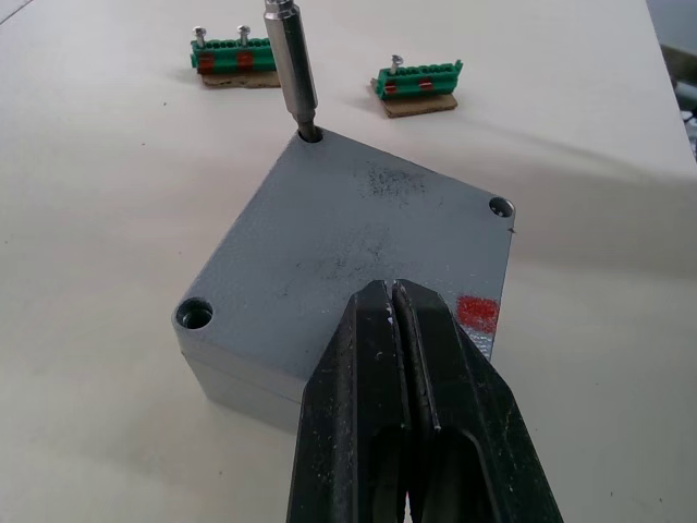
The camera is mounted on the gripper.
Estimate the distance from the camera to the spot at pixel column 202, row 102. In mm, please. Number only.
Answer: 201
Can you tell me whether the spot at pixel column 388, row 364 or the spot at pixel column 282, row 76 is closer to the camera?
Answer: spot at pixel column 388, row 364
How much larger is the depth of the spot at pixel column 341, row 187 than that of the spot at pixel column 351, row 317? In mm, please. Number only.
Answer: 33
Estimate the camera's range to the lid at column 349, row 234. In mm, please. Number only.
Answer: 109
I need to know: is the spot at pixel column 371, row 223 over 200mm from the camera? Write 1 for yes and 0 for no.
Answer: 0
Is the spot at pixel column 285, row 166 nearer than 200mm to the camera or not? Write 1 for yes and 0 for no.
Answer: 1
